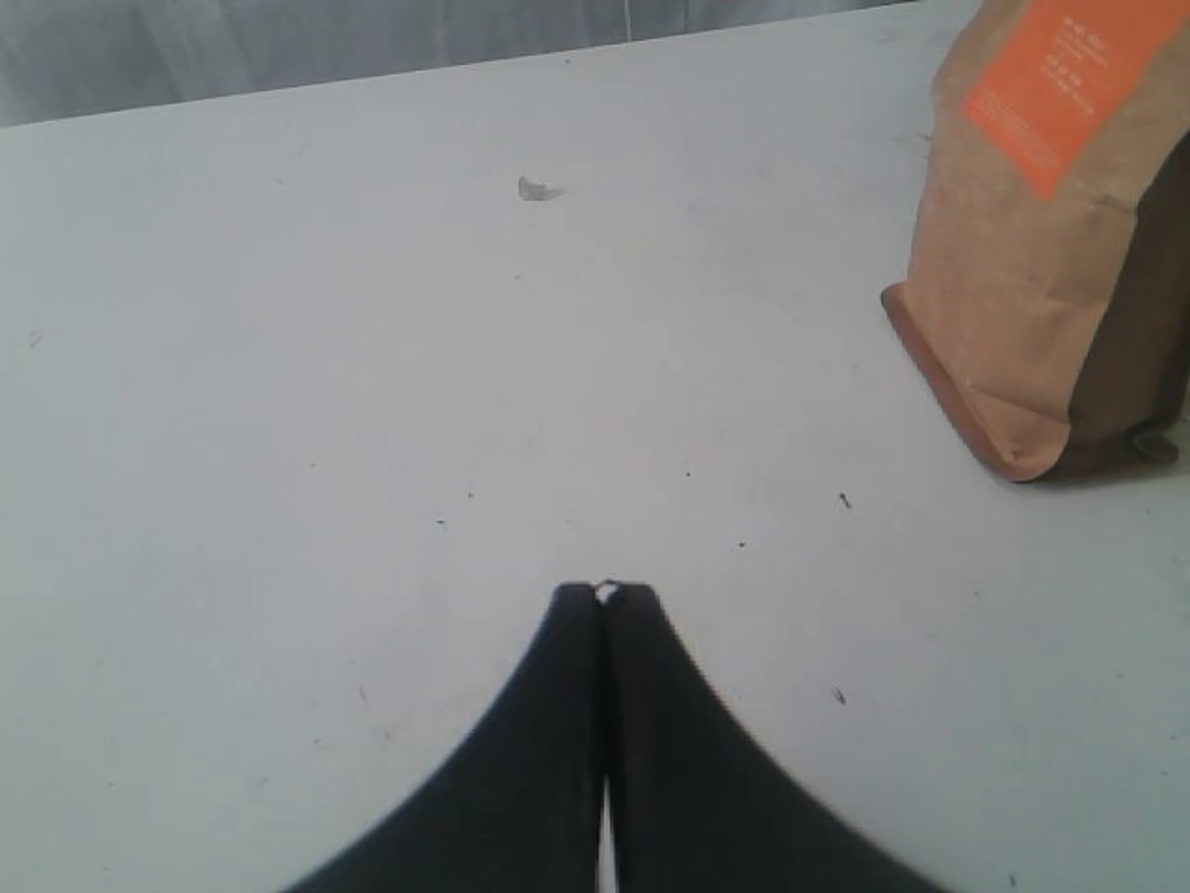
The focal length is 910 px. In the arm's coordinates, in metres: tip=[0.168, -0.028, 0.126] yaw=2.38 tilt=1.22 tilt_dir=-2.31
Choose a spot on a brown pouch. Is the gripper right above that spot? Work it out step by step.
Brown pouch: at (1038, 311)
Spot straight below the gripper: below the image
Error right in the image ≈ 0.133 m
Error up in the image ≈ 0.165 m
Image right, in the arm's axes = (cos(yaw), sin(yaw)) = (cos(2.38), sin(2.38)) = (-0.724, 0.690)
Image up, in the arm's axes = (-sin(yaw), cos(yaw)) = (-0.690, -0.724)
Move = error right * image right + error up * image up = 0.133 * (-0.724, 0.690) + 0.165 * (-0.690, -0.724) = (-0.210, -0.028) m
Target = tip + move = (0.168, -0.028) + (-0.210, -0.028) = (-0.042, -0.056) m
Distance to move = sqrt((-0.210)^2 + (-0.028)^2) = 0.212 m
Lined up (within 0.02 m)? 0.212 >= 0.02, so no
